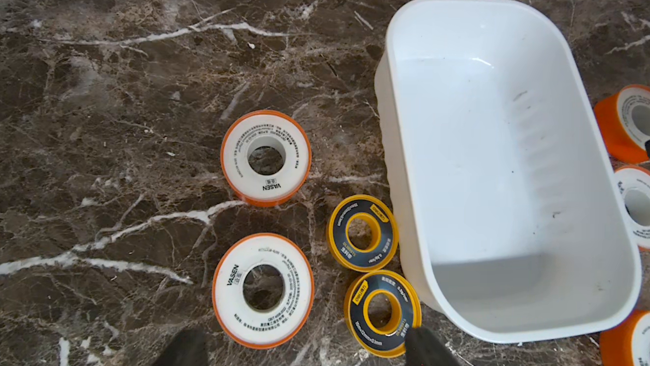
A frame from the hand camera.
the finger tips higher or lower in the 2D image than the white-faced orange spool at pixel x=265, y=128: Lower.
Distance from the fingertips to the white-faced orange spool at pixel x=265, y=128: 7.5 in.
